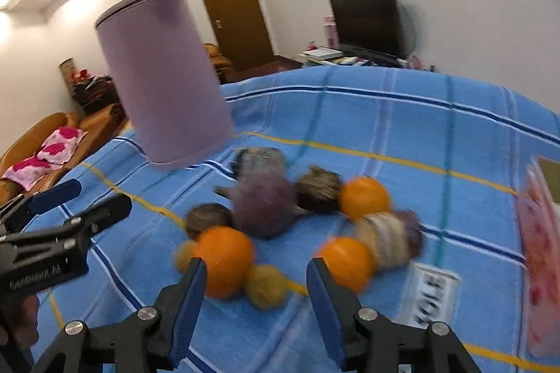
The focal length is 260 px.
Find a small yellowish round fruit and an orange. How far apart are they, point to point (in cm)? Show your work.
Small yellowish round fruit: at (267, 288), depth ≈ 14.3 cm
Orange: at (227, 250), depth ≈ 14.5 cm
Difference across the image ≈ 3.2 cm
Depth difference = 14.5 − 14.3 = 0.2 cm
Distance = √(difference across the image² + depth difference²) = √(3.2² + 0.2²) = 3.2 cm
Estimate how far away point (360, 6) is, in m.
1.302
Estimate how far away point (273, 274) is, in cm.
14.8
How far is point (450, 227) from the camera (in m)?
0.153
